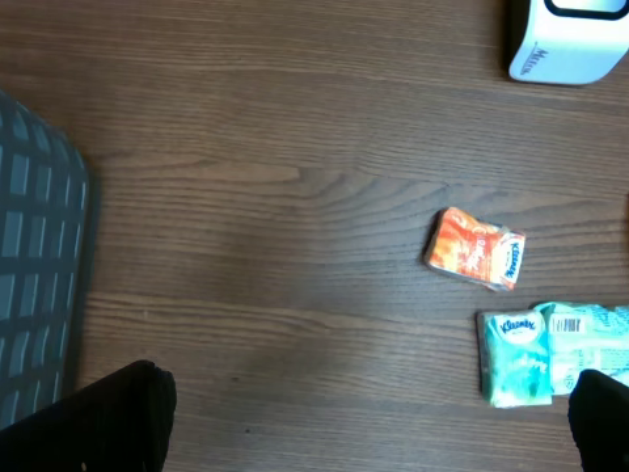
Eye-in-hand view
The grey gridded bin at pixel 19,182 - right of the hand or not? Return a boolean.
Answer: false
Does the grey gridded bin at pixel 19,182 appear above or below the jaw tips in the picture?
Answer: above
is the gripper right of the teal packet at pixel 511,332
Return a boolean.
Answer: false
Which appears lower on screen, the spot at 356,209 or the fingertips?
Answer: the fingertips
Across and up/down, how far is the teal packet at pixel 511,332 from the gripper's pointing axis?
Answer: right 11.6 cm, down 14.9 cm
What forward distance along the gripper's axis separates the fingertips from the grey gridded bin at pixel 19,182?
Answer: 16.1 cm
